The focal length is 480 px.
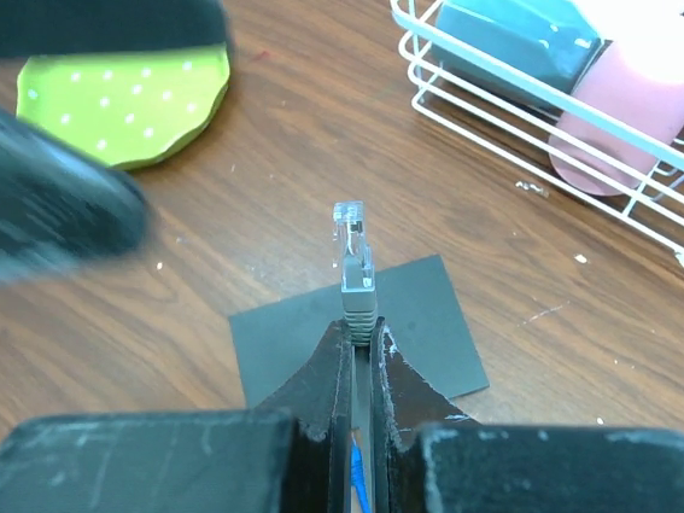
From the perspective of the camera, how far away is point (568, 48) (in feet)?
1.07

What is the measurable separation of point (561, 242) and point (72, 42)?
338 mm

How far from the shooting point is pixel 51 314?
0.38m

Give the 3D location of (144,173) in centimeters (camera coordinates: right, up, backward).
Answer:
(-17.2, 7.2, -42.4)

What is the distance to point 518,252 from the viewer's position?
1.187 ft

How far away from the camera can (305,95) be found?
439 mm

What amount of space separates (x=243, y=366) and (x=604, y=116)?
27.5 centimetres

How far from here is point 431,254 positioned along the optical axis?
14.51 inches

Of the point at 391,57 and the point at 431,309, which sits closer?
the point at 431,309

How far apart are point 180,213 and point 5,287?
15.3 centimetres

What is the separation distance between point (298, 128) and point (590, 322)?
0.943 ft

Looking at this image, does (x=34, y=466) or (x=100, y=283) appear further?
(x=100, y=283)

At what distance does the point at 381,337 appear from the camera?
0.13 metres

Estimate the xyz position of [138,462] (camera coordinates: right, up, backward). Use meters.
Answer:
(-0.014, -0.014, -0.032)

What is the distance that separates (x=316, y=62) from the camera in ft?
1.49

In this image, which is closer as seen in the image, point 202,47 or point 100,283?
point 202,47

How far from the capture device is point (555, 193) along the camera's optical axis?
0.38m

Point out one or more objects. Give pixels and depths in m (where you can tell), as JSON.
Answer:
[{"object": "green plate", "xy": [127, 99], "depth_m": 0.447}, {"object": "plug", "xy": [352, 250]}, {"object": "dark grey box", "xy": [428, 328], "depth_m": 0.321}]
